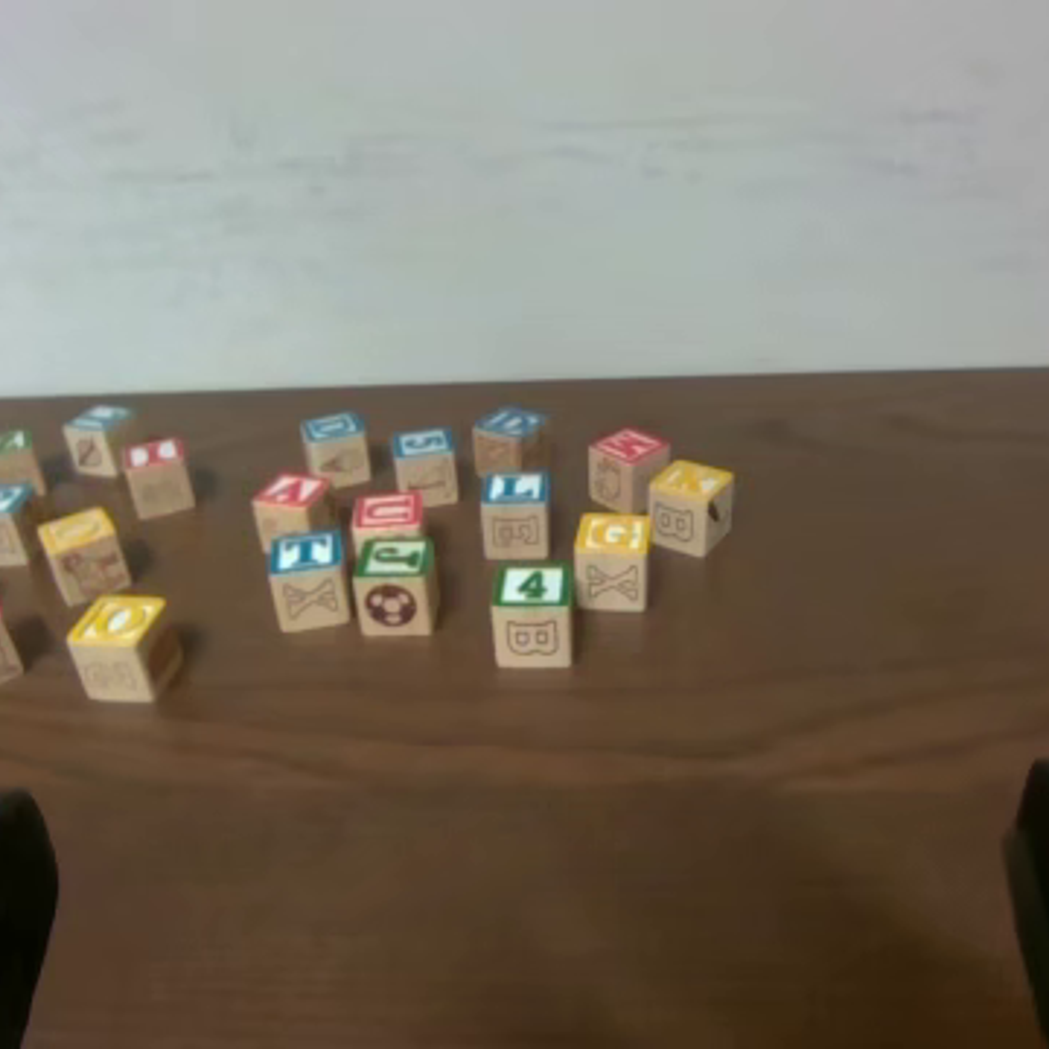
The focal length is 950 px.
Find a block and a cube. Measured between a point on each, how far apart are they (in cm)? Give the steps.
Block: at (123, 639), depth ≈ 35.8 cm
Cube: at (692, 490), depth ≈ 42.7 cm
Gap across the image ≈ 23.6 cm
Depth gap = 42.7 − 35.8 = 6.9 cm
Total distance = √(gap across the image² + depth gap²) = √(23.6² + 6.9²) = 24.6 cm
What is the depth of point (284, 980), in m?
0.268
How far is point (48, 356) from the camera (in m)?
0.641
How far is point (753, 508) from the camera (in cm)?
47.3
